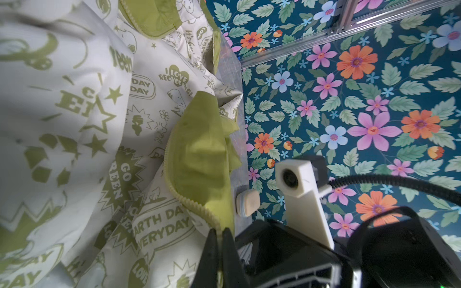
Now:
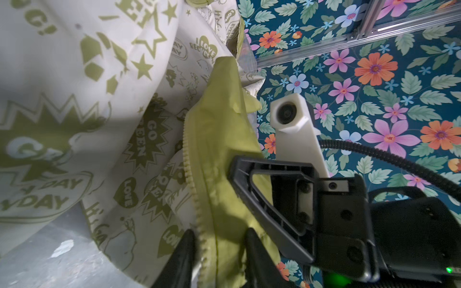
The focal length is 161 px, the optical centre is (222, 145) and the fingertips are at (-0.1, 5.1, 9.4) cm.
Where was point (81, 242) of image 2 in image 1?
out of view
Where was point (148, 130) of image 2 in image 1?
[121, 172]
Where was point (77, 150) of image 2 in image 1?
[39, 238]
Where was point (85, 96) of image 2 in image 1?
[35, 199]
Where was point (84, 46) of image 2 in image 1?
[29, 154]
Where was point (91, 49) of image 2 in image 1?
[35, 155]
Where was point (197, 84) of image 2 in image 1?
[167, 121]
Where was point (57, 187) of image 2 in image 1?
[28, 265]
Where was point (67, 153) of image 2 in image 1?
[27, 246]
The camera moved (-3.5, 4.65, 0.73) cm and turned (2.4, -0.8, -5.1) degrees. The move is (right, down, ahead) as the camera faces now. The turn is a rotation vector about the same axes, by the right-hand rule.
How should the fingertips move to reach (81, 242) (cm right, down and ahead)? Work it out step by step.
In image 1: out of view, so can't triangulate
Depth: about 13.5 cm
Right of the camera: about -11.9 cm
Down from the camera: about 7.7 cm
Offset = (right, down, depth) - fingertips = (-11.9, 7.7, 13.5) - (-0.1, 5.1, 9.4) = (-11.8, 2.6, 4.1) cm
Would the fingertips close on that exact spot? no
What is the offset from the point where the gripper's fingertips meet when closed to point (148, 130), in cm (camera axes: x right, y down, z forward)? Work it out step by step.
In image 1: (121, 172)
Lens distortion: small
Corrected for the turn = (121, 172) rotated by (-2.4, 0.8, 5.1) degrees = (121, 170)
Parallax in y = 170 - 130 = 40 px
Pixels from centre = 170 - 145 = 25 px
Depth = (focal length * move down - pixels from centre * move ahead) / parallax = (161 * 4.65 - 25 * 0.73) / 40 = (748.65 - 18.25) / 40 = 730.4 / 40 = 18.3 cm
Right of the camera = (x - centre x) * depth / focal length = (148 - 222) * 18.3 / 161 = -8.4 cm
Down from the camera = (y - centre y) * depth / focal length = (130 - 145) * 18.3 / 161 = -1.7 cm
Offset = (right, down, depth) - fingertips = (-8.4, -1.7, 18.3) - (-0.1, 5.1, 9.4) = (-8.3, -6.8, 8.9) cm
Would the fingertips close on that exact spot? no
